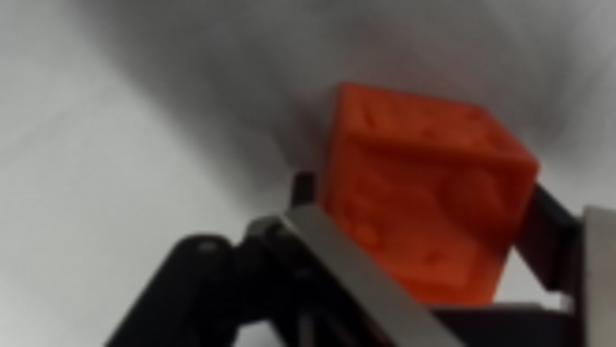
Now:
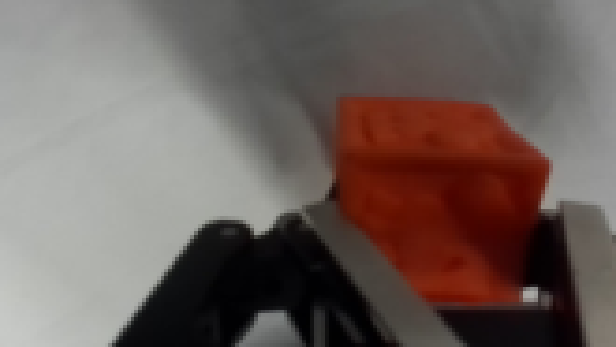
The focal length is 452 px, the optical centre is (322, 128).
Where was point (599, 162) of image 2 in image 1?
out of view
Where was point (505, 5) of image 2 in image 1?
out of view
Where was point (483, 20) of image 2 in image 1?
out of view
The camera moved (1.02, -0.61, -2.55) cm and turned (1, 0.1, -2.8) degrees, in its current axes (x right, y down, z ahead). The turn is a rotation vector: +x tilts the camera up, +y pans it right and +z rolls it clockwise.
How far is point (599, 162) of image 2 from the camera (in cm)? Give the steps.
Same point in image 1: out of view, so can't triangulate
Depth ≈ 18.8 cm
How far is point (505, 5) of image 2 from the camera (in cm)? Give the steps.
Same point in image 1: out of view, so can't triangulate
Depth ≈ 17.2 cm
